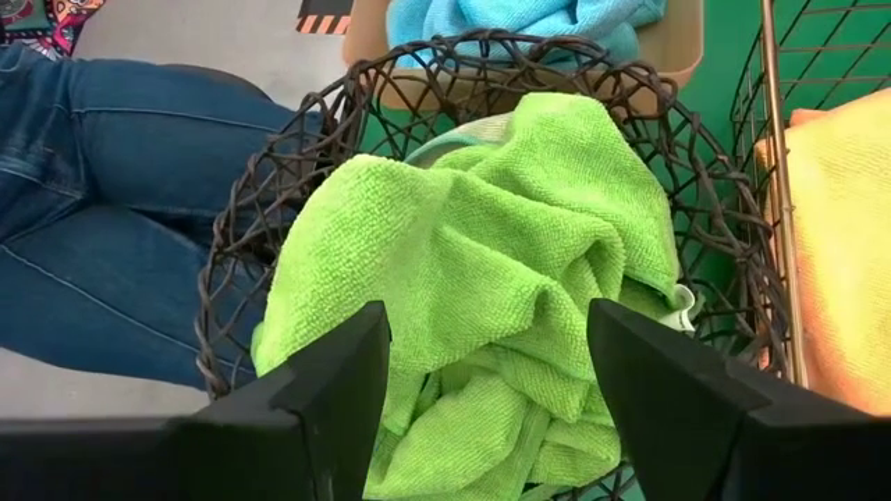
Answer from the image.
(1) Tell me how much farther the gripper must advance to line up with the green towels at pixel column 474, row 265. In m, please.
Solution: 0.081
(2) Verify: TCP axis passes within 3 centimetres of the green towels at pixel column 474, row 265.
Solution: yes
